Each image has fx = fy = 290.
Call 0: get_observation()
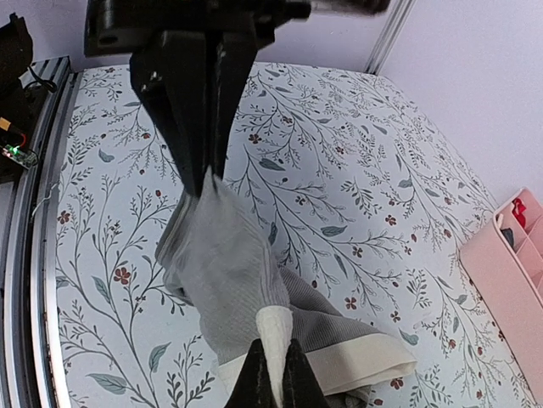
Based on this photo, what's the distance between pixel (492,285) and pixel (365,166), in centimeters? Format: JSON {"estimate_cm": 24.6}
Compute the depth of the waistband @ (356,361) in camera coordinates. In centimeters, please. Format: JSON {"estimate_cm": 20.2}
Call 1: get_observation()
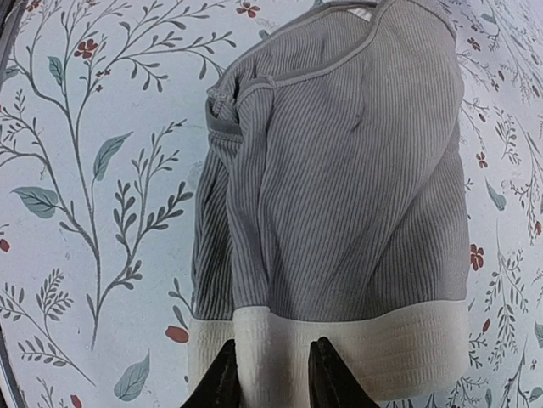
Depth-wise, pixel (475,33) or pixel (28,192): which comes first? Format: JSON {"estimate": "pixel (28,192)"}
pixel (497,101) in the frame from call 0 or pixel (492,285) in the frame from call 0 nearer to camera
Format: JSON {"estimate": "pixel (492,285) in the frame from call 0"}
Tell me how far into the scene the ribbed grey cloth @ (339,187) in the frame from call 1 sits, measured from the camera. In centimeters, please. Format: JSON {"estimate_cm": 12.3}
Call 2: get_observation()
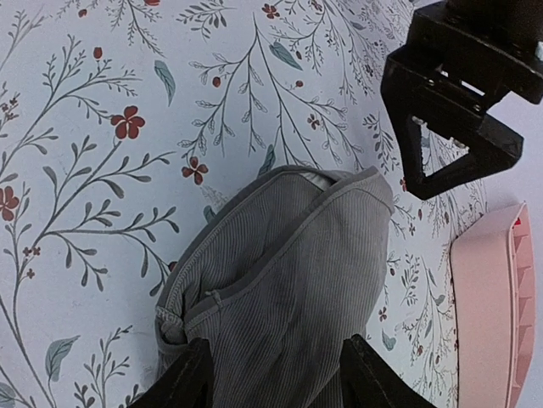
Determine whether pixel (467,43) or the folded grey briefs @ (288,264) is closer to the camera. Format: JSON {"estimate": "pixel (467,43)"}
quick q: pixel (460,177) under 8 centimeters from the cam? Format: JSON {"estimate": false}
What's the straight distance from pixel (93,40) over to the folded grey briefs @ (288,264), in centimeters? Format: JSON {"estimate_cm": 17.9}
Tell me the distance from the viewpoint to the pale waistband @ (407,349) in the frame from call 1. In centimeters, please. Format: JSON {"estimate_cm": 10.0}
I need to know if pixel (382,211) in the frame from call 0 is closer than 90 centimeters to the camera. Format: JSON {"estimate": true}
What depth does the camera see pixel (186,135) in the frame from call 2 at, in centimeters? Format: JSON {"estimate_cm": 15.6}
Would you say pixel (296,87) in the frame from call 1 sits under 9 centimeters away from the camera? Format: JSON {"estimate": false}
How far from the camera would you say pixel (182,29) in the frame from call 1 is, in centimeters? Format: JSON {"estimate_cm": 14.5}
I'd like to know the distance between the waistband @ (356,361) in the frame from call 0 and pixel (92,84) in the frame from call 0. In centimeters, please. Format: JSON {"estimate_cm": 50.5}
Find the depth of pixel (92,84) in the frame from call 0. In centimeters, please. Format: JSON {"estimate_cm": 37.2}
